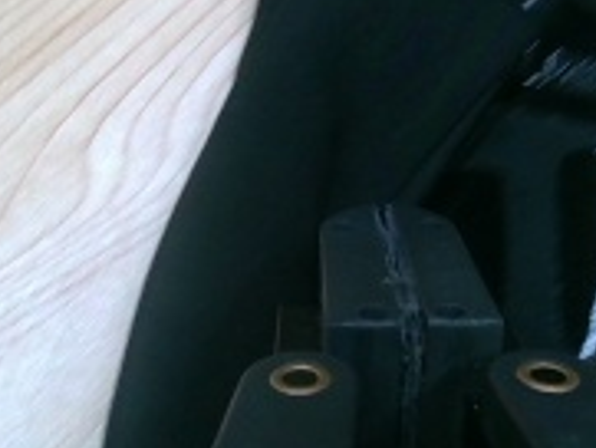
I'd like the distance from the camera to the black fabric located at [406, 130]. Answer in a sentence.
Relative to the camera, the black fabric located at [406, 130] sits at a depth of 0.142 m.

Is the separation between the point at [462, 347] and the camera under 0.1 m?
yes

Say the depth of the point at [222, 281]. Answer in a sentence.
The camera is separated from the point at [222, 281] by 0.125 m.

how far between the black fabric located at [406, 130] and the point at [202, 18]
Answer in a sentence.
Between the black fabric located at [406, 130] and the point at [202, 18], the distance is 0.054 m.

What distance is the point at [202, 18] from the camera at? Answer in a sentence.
The distance from the camera to the point at [202, 18] is 0.162 m.

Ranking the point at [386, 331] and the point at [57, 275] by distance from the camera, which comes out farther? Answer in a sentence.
Of the point at [386, 331] and the point at [57, 275], the more distant from the viewpoint is the point at [57, 275].

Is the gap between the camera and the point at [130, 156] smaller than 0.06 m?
no

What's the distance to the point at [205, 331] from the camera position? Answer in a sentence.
Measured from the camera, the point at [205, 331] is 0.121 m away.

